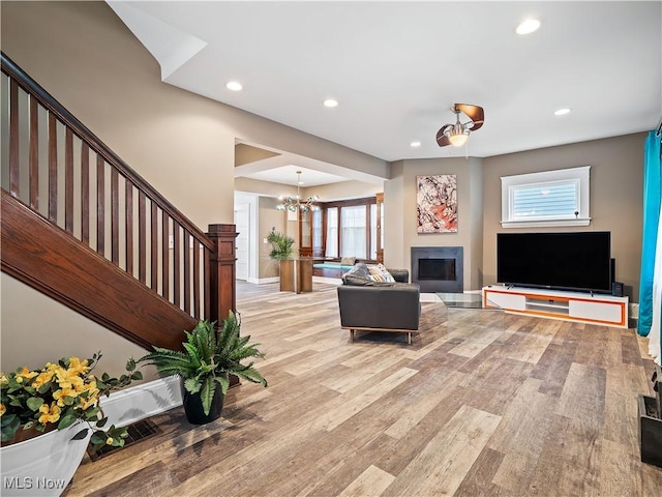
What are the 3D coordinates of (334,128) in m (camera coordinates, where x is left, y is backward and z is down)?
(-0.05, -4.56, -1.69)

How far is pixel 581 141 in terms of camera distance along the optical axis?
5.10m

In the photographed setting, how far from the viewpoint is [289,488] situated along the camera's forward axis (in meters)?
1.63

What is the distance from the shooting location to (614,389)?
8.73 feet

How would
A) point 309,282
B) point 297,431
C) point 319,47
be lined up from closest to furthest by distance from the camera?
1. point 297,431
2. point 319,47
3. point 309,282

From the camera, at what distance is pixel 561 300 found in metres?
4.95

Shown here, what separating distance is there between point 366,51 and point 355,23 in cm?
36

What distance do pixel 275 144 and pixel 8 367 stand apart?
11.1 ft

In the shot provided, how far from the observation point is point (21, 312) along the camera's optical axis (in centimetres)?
176

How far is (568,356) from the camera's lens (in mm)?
3416

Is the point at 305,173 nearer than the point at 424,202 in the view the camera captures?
No

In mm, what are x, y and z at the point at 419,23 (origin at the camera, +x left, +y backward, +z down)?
(-636, -2312, -1619)

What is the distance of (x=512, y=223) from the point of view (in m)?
5.79

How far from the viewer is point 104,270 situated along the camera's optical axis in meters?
2.00

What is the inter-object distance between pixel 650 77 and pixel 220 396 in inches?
185

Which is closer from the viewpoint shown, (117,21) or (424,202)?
(117,21)

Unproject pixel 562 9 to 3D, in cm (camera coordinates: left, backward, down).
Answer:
(-157, -219, -162)

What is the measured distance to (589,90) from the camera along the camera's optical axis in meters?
3.37

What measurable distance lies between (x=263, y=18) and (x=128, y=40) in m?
1.51

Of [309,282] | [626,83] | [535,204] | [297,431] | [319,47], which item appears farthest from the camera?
[309,282]

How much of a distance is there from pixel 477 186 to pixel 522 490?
543cm

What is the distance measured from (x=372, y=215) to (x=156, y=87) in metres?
6.87
